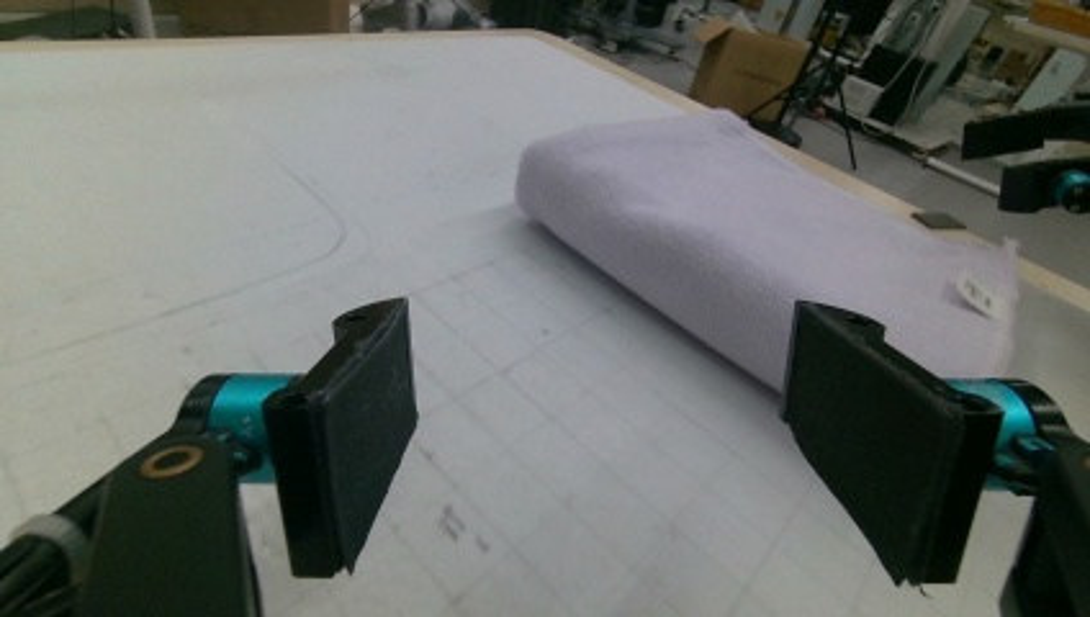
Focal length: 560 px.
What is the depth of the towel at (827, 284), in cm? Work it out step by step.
Physical size ≈ 19.4 cm
Edge pixels: (525, 149), (1006, 364)
Size in pixels = √((1006 − 525)² + (364 − 149)²) = 527 px
Depth = focal length × physical size ÷ size in pixels = 560 × 19.4 ÷ 527 = 20.6 cm
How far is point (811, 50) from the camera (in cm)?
248.6
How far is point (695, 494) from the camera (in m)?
0.168
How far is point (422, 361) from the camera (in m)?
0.185
